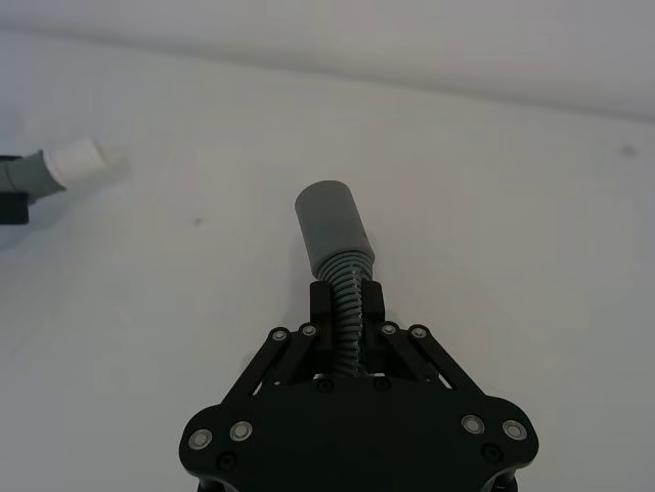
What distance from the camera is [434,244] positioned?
0.23 meters

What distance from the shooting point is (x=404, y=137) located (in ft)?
0.94

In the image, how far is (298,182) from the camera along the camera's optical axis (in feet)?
0.89

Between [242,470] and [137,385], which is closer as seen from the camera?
[242,470]

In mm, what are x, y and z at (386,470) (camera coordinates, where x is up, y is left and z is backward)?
(-52, -13, -91)

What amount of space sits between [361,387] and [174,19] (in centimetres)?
37.7

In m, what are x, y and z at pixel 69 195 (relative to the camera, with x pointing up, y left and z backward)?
(0.035, 0.181, -0.277)

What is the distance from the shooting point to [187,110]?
32.3cm

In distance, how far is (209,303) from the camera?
22.1 centimetres

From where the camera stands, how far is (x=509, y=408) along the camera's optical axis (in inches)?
4.35

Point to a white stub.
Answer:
(77,163)

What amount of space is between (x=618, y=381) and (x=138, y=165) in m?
0.32

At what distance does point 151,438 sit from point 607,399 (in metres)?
0.20

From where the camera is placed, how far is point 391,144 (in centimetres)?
28.3

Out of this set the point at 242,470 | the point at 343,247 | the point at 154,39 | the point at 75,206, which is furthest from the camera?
the point at 154,39

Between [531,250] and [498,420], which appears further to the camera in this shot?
[531,250]

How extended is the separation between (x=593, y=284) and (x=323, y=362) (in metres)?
0.15

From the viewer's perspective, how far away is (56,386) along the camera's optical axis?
0.20 metres
